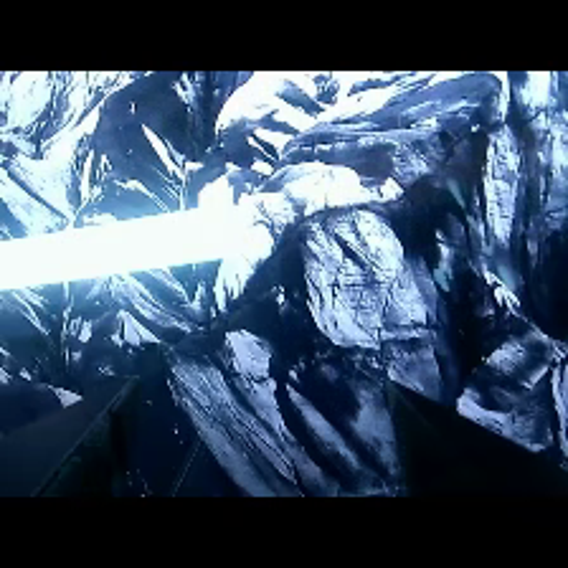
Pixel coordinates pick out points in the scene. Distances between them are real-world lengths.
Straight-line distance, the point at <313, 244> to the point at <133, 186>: eleven centimetres.
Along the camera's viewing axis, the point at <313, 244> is thirty-two centimetres out.
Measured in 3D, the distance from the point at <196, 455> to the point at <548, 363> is twenty-two centimetres.
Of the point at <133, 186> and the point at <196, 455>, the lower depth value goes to the point at <133, 186>.
